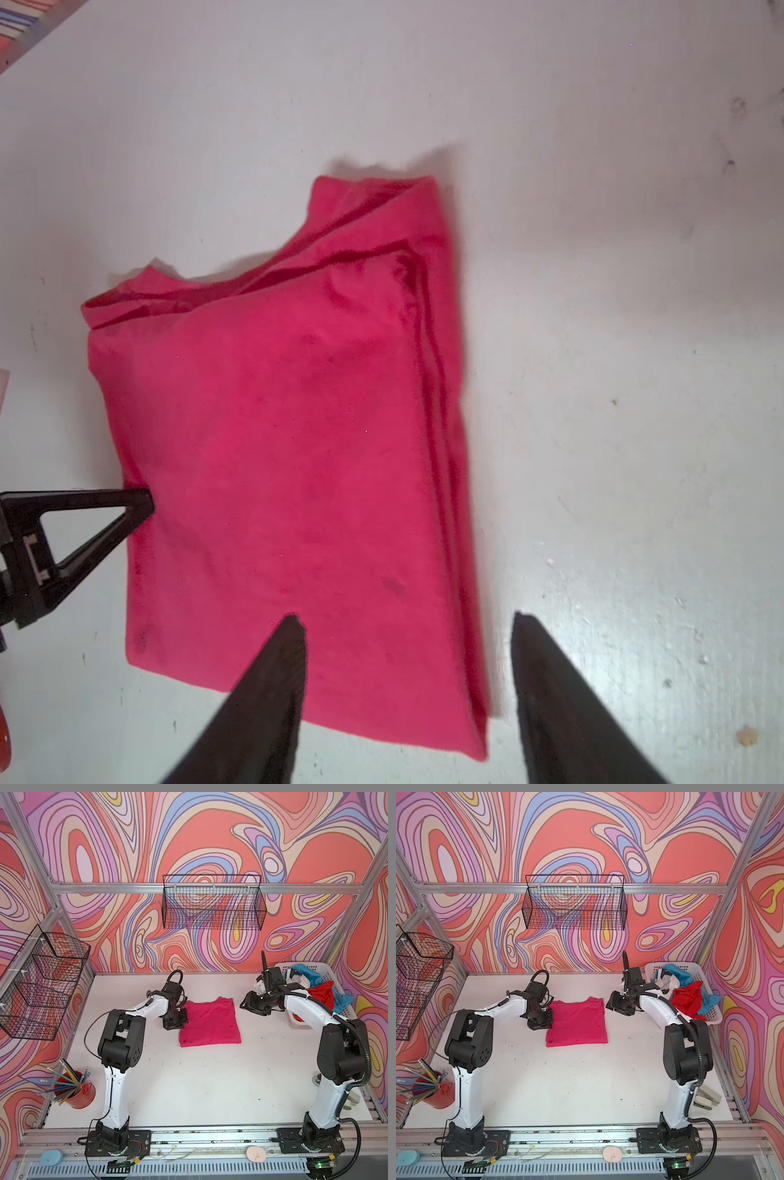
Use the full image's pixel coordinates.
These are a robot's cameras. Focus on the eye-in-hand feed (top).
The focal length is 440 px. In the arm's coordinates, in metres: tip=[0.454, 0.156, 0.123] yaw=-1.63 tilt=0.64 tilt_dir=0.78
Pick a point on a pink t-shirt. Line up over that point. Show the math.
Pink t-shirt: pixel (289, 441)
Spot straight below the gripper: (524, 501)
Offset right in the picture: about -0.120 m
Offset up in the picture: about 0.016 m
Picture right, in the arm's axes = (cos(yaw), sin(yaw)) = (cos(-1.63), sin(-1.63)) = (-0.059, -0.998)
Picture up, in the arm's axes = (-sin(yaw), cos(yaw)) = (0.998, -0.059)
Move = offset right * picture right + offset up * picture up = -0.120 * (-0.059, -0.998) + 0.016 * (0.998, -0.059) = (0.023, 0.119) m
New position = tip + move = (0.454, 0.156) + (0.023, 0.119) = (0.477, 0.275) m
Length of the move = sqrt(0.023^2 + 0.119^2) = 0.121 m
Lined up before the move (within 0.02 m)? 0.121 >= 0.02, so no
